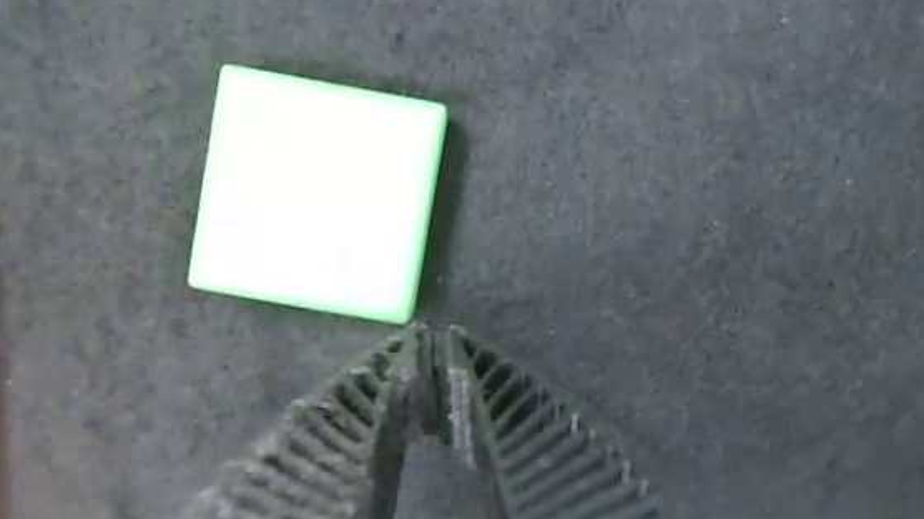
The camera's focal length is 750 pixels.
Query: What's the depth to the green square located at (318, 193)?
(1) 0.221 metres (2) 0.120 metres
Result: 2
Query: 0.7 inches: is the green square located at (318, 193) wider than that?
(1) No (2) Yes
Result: 2
